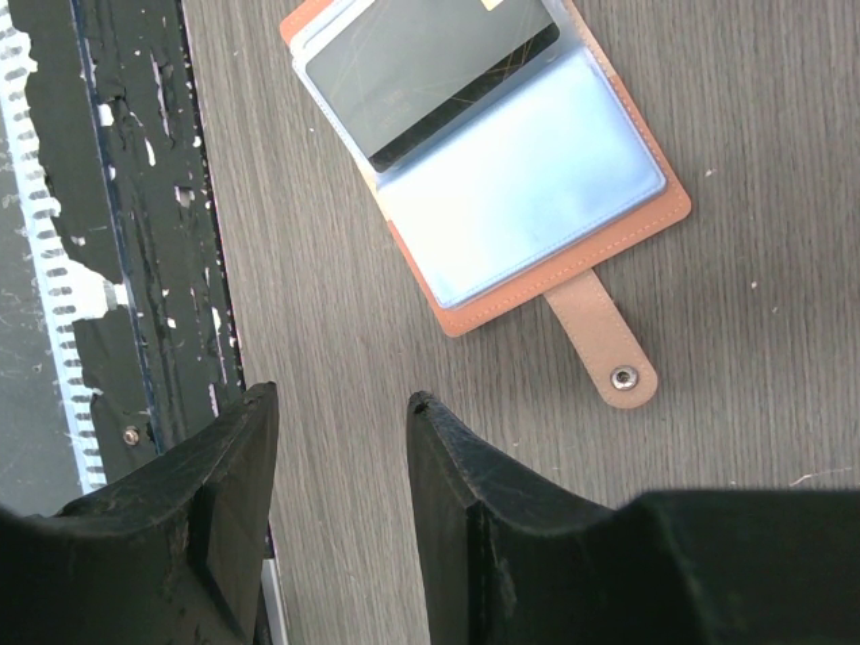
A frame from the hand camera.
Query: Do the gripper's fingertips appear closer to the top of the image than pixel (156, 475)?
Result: yep
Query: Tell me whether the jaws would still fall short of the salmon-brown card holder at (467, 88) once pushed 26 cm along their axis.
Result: nope
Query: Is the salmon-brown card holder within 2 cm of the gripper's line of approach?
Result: nope
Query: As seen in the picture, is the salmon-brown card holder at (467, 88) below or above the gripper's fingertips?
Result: above
